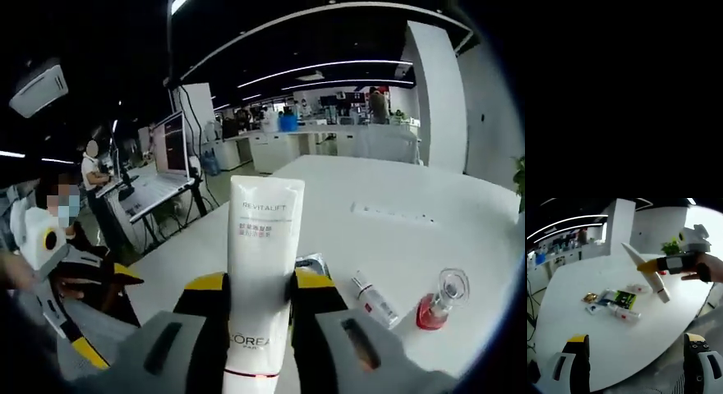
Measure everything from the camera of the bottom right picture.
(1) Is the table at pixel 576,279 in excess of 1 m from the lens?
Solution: No.
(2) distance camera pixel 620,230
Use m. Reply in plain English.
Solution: The distance from the camera to pixel 620,230 is 2.170 m.
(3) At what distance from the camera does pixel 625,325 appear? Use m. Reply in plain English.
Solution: Relative to the camera, pixel 625,325 sits at a depth of 0.276 m.
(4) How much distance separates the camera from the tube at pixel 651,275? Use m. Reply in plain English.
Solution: The z-distance from the camera to the tube at pixel 651,275 is 0.185 m.
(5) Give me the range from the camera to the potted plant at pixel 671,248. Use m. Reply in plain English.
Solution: The potted plant at pixel 671,248 appears at a camera distance of 0.816 m.
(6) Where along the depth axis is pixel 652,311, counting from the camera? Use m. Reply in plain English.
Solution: In camera coordinates, pixel 652,311 has a depth of 0.326 m.
